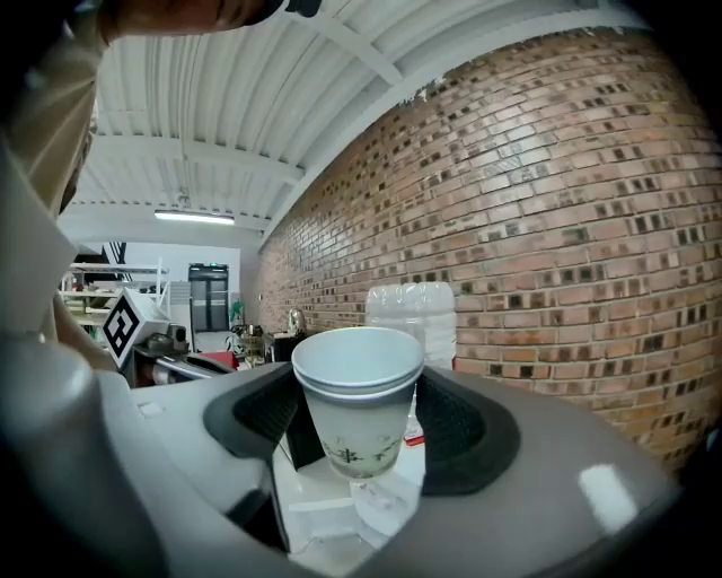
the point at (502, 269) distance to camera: 47.4 centimeters
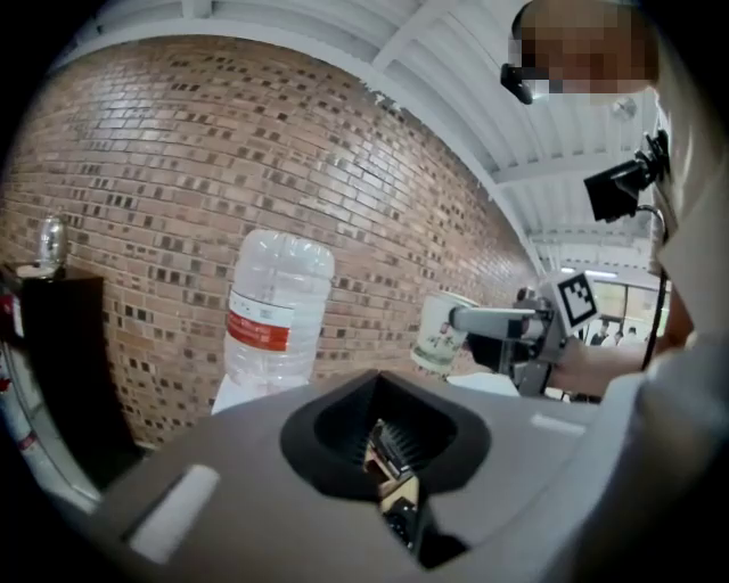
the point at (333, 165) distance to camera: 67.7 centimeters
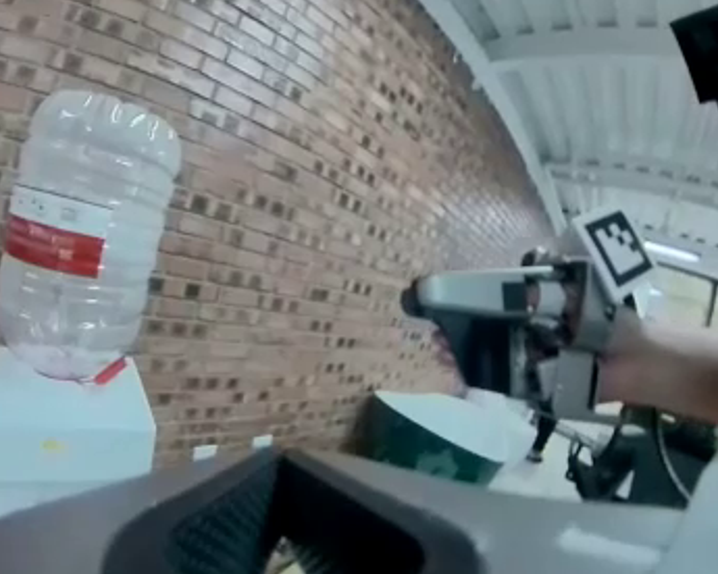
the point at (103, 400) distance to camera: 37.1 centimeters
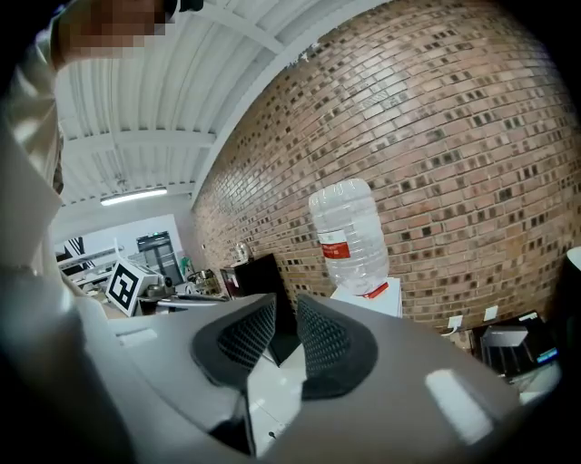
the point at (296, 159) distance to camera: 88.1 centimeters
